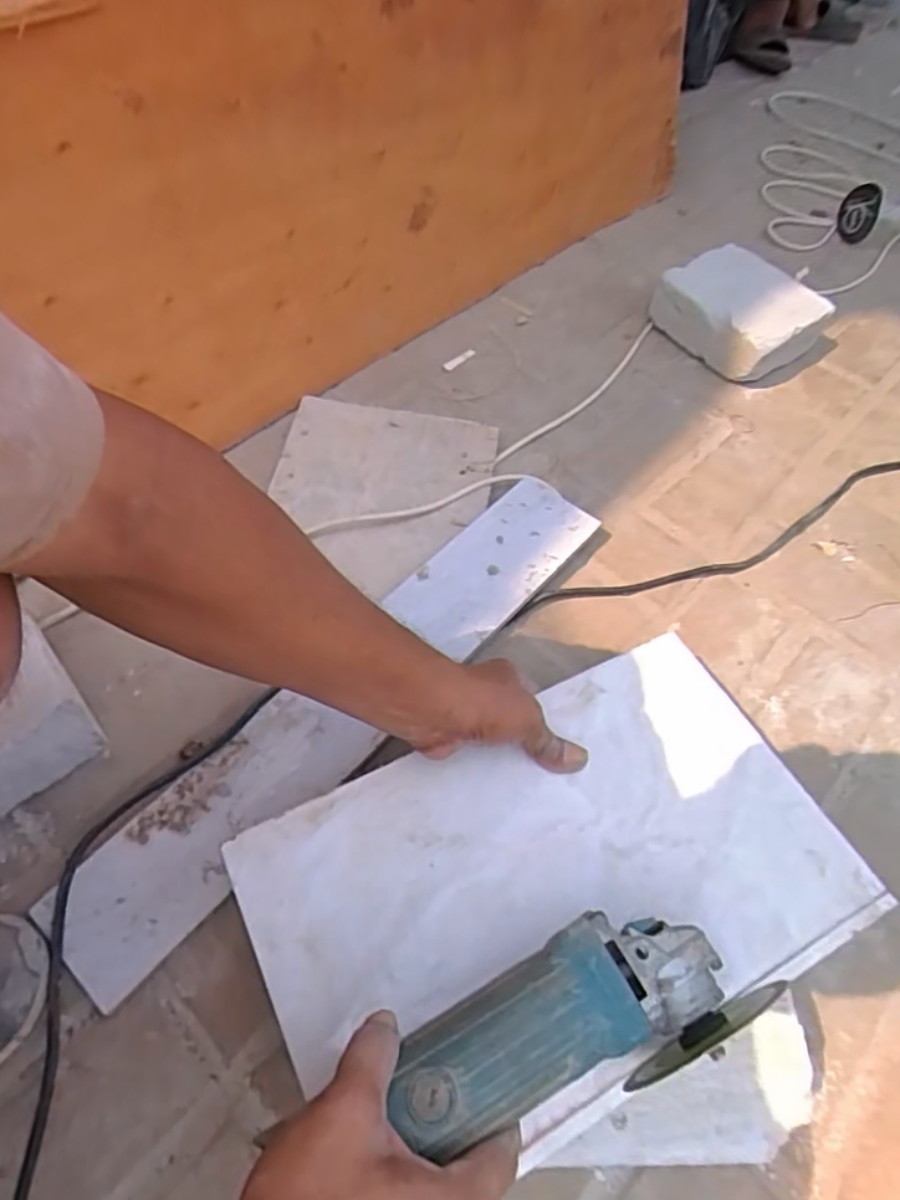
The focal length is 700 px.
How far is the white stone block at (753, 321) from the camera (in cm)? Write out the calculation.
Endpoints: (666, 271), (802, 355)
Physical size: about 21.9 cm
Apparent size = sqrt((802 - 666)^2 + (355 - 271)^2) = 160 px
Depth = focal length * physical size / apparent size = 700 * 21.9 / 160 = 95.8 cm
